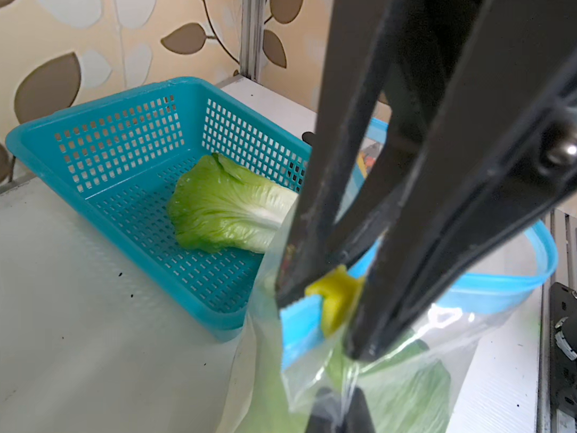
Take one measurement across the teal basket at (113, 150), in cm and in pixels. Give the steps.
Physical size ≈ 25.4 cm
Edge pixels: (114, 243), (240, 103)
Apparent size = sqrt((240 - 114)^2 + (243 - 103)^2) = 188 px
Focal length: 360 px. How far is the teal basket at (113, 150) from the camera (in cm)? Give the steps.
Distance from the camera = focal length * physical size / apparent size = 360 * 25.4 / 188 = 48.6 cm
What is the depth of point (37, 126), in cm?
40.7
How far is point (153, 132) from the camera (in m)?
0.53
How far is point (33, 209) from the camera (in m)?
0.46
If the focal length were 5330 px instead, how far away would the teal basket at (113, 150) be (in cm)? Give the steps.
Distance from the camera = focal length * physical size / apparent size = 5330 * 25.4 / 188 = 720.1 cm
